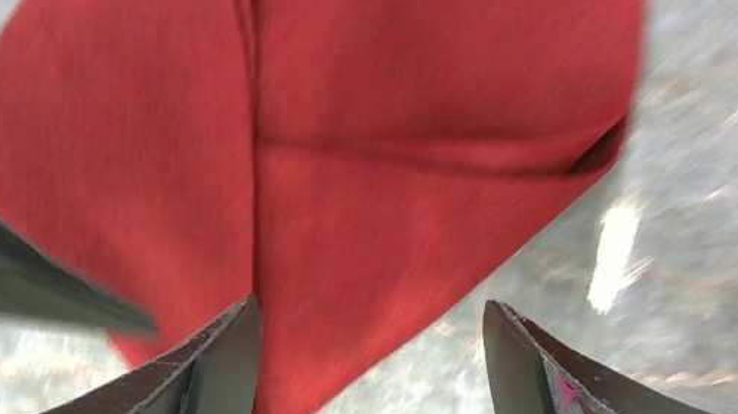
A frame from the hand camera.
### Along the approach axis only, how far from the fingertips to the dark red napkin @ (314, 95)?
The approach-axis offset between the TCP and the dark red napkin @ (314, 95) is 119 millimetres.

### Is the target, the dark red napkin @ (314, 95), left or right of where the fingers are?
The side of the gripper that the dark red napkin @ (314, 95) is on is the left.

